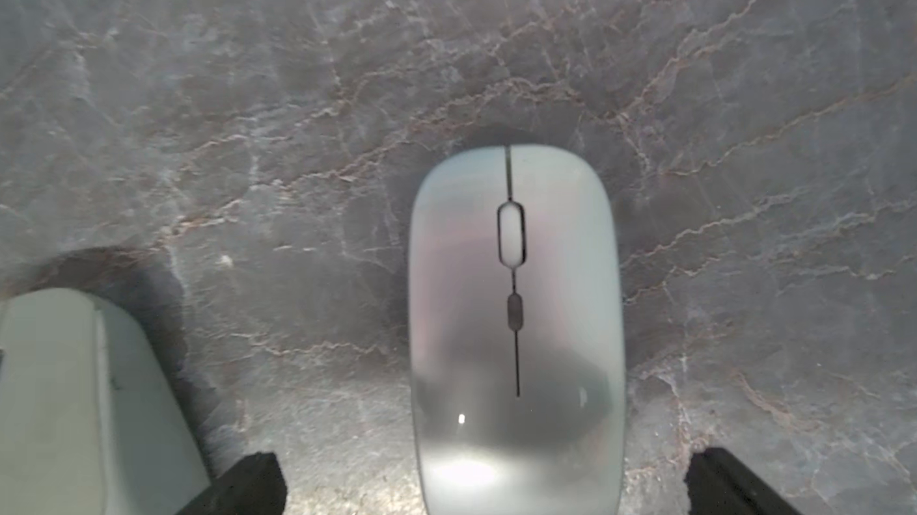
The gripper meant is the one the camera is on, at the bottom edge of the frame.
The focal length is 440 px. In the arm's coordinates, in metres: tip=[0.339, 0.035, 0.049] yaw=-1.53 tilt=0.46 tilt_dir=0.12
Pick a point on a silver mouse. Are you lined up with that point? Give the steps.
Silver mouse: pixel (515, 348)
Going straight down, the gripper lands at: (490, 442)
Error right in the picture ≈ 0.006 m
Error up in the picture ≈ 0.025 m
Picture right, in the arm's axes = (cos(yaw), sin(yaw)) = (cos(-1.53), sin(-1.53)) = (0.041, -0.999)
Picture up, in the arm's axes = (-sin(yaw), cos(yaw)) = (0.999, 0.041)
Move = error right × picture right + error up × picture up = 0.006 × (0.041, -0.999) + 0.025 × (0.999, 0.041) = (0.025, -0.005) m
Target = tip + move = (0.339, 0.035) + (0.025, -0.005) = (0.364, 0.030) m
Length of the move = √(0.025² + (-0.005)²) = 0.025 m
Lined up (within 0.02 m)? 0.025 ≥ 0.02, so no
